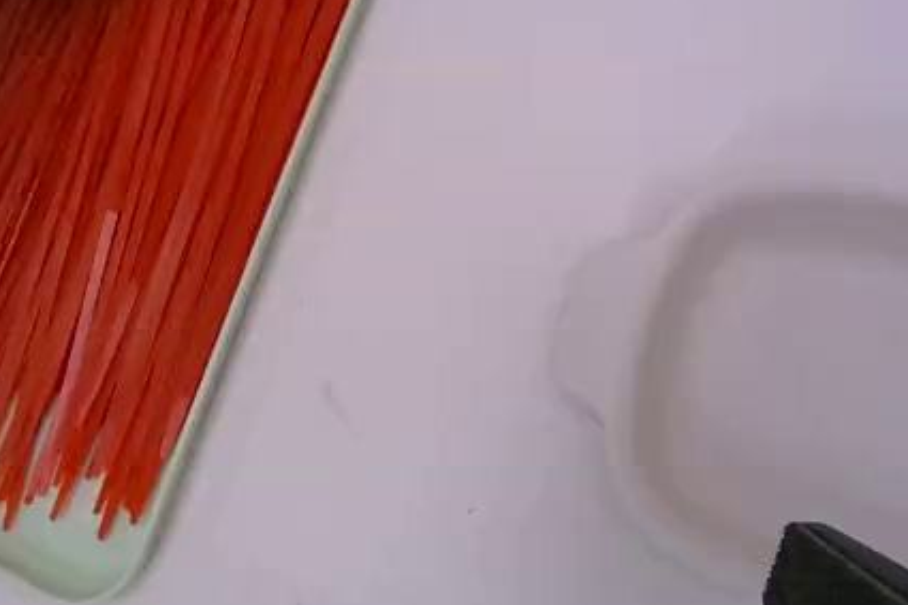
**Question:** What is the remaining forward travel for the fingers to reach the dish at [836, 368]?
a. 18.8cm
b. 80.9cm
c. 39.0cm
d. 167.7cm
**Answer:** a

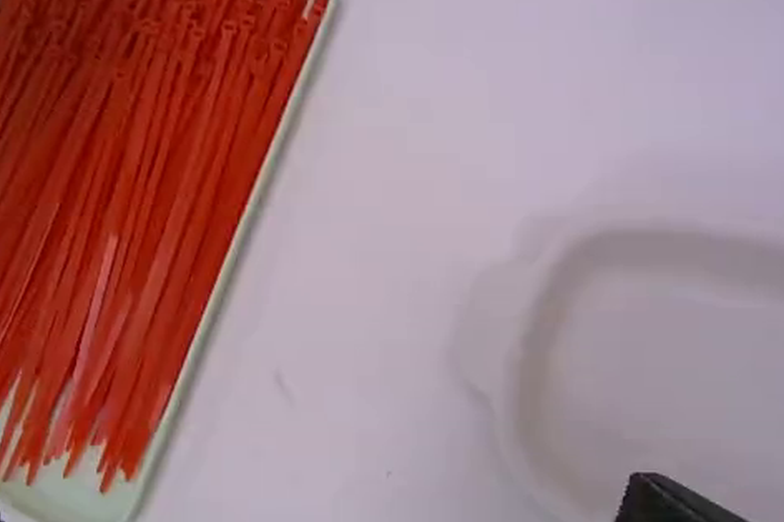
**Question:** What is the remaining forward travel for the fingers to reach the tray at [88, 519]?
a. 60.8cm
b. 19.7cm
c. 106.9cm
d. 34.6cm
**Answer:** b

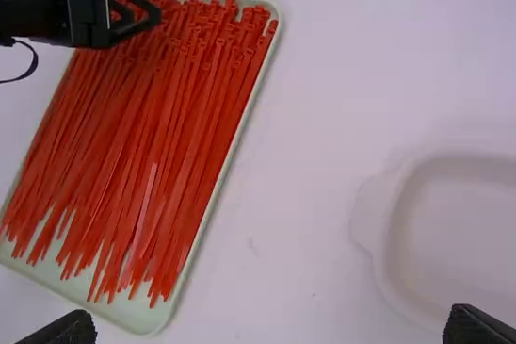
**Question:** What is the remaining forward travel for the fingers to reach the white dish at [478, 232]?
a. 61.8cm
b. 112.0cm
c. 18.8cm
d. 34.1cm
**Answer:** c

